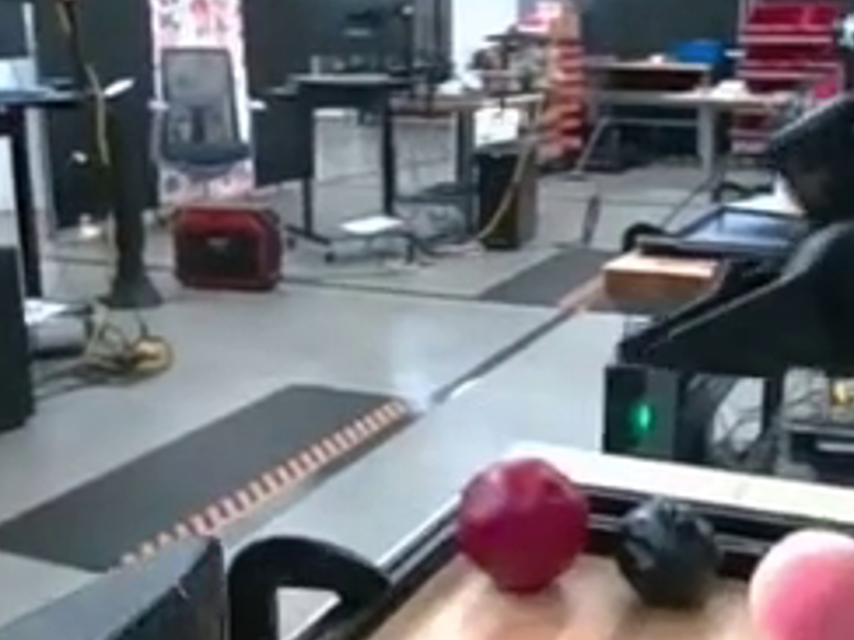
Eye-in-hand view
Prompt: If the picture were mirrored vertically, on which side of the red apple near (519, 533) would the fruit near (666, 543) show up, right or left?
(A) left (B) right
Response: B

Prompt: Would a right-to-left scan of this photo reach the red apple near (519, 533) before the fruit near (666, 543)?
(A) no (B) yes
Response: A

